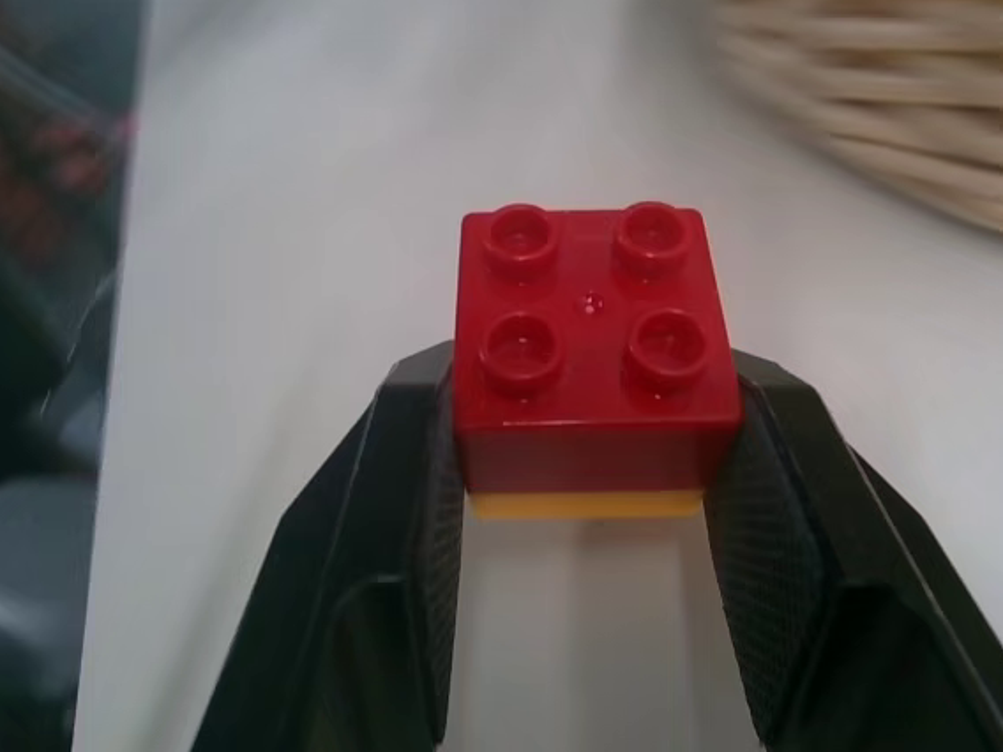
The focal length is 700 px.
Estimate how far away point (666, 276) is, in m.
0.08
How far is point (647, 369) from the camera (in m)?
0.07
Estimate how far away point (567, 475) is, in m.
0.08
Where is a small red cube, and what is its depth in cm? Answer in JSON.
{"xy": [595, 371], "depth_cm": 7.8}
